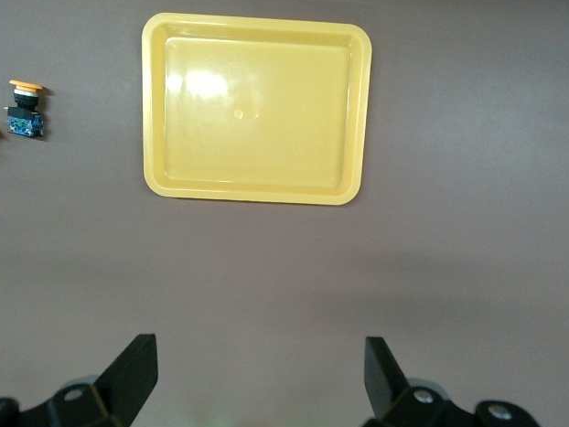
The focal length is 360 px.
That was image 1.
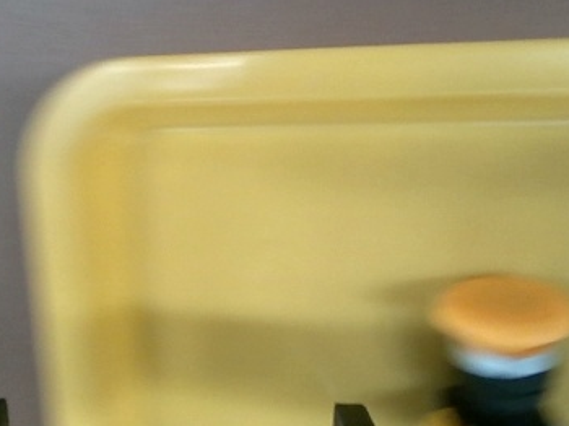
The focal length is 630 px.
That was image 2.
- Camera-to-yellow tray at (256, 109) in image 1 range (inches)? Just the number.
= 21.8
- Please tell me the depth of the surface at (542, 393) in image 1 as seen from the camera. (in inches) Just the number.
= 25.2
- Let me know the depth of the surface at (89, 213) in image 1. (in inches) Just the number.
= 22.9
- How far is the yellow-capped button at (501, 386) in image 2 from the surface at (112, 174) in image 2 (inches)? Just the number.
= 5.4
